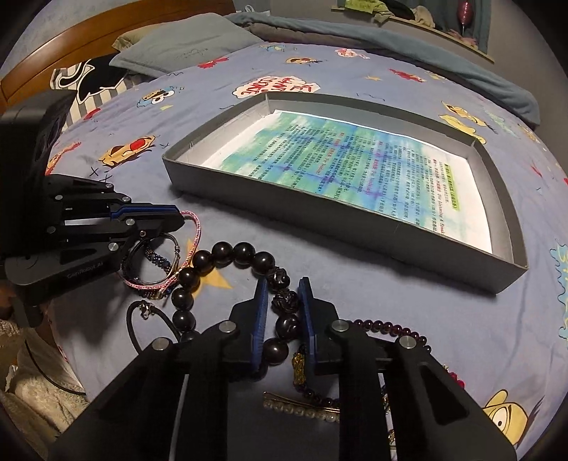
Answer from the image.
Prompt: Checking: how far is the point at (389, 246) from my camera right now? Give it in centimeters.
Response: 11.7 centimeters

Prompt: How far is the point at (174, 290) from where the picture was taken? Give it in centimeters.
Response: 13.4 centimeters

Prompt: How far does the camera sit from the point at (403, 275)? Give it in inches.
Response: 4.7 inches

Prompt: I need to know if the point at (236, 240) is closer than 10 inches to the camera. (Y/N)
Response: Y

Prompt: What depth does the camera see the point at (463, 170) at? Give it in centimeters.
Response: 17.6 centimeters

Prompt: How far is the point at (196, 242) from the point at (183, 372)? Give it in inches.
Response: 4.1 inches

